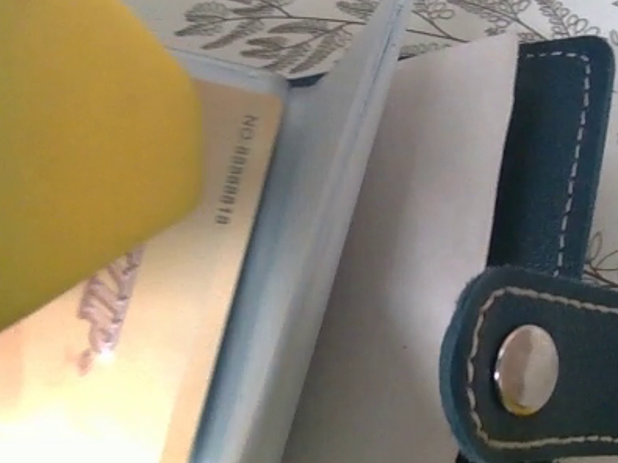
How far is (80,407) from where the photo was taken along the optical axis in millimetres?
134

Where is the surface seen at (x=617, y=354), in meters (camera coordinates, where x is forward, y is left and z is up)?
(0.075, -0.040, -0.016)

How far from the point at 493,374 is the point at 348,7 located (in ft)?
0.37

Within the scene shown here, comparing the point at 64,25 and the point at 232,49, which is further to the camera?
the point at 232,49

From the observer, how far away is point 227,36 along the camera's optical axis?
0.543ft

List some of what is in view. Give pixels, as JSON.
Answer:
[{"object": "open navy folding card holder", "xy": [559, 160]}]

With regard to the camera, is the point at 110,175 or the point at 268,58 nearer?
the point at 110,175

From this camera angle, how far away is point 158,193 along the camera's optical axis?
63 millimetres

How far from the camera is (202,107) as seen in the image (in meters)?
0.14

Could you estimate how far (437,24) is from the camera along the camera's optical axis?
144 mm

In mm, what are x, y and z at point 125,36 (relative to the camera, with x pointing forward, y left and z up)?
(56, 16, 17)

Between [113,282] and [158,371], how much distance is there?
0.077 ft

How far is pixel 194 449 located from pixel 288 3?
0.11 meters

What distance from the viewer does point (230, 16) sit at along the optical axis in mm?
167

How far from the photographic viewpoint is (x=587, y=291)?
7.3 cm

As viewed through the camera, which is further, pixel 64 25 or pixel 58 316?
pixel 58 316

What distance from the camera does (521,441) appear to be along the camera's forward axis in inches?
2.65
